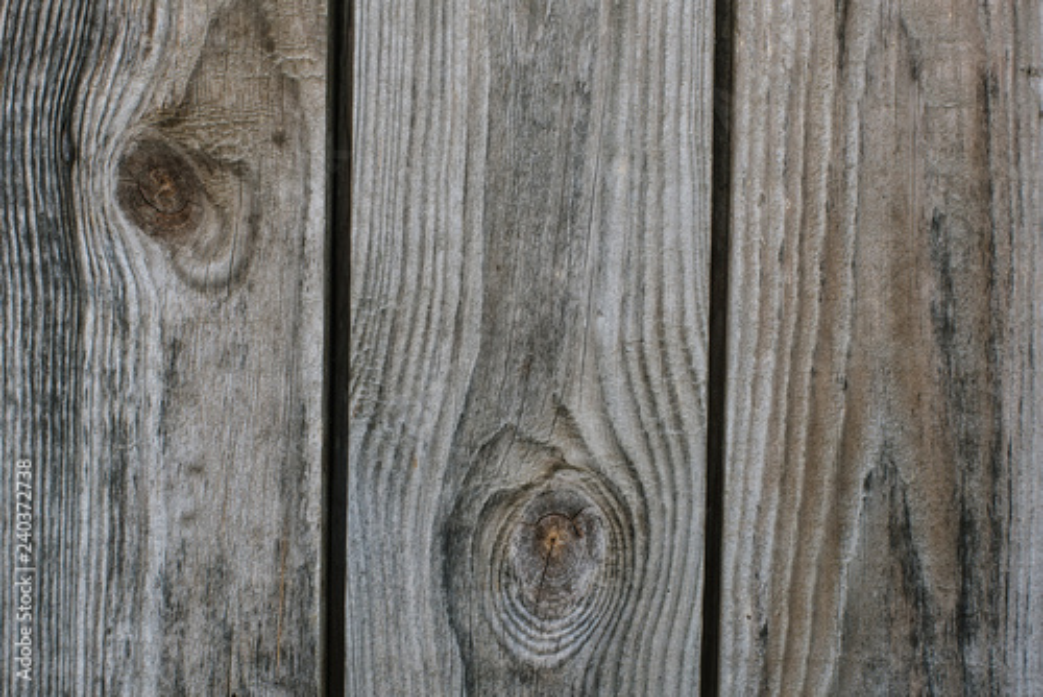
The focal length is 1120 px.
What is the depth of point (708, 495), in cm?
30.6
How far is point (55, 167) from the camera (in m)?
0.300
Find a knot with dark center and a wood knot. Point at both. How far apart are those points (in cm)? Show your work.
Knot with dark center: at (159, 190), depth ≈ 30.1 cm
Wood knot: at (558, 551), depth ≈ 30.0 cm
Difference across the image ≈ 14.5 cm
Depth difference = 30.1 − 30.0 = 0.1 cm
Straight-line distance = √(difference across the image² + depth difference²) = √(14.5² + 0.1²) = 14.5 cm
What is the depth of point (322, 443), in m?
0.302
